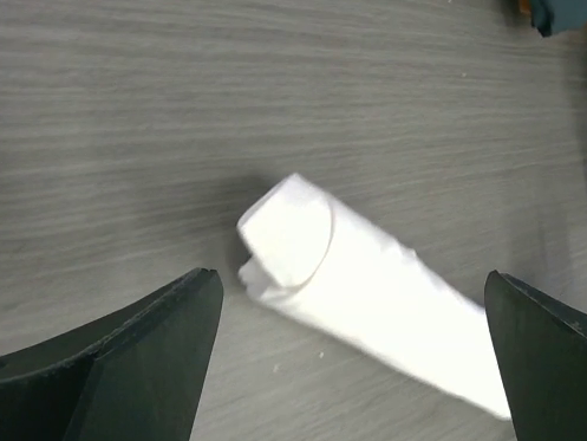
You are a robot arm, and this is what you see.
The TCP must translate sideways to align with the white cloth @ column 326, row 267, by 16mm left.
The camera depth at the white cloth is 253mm.
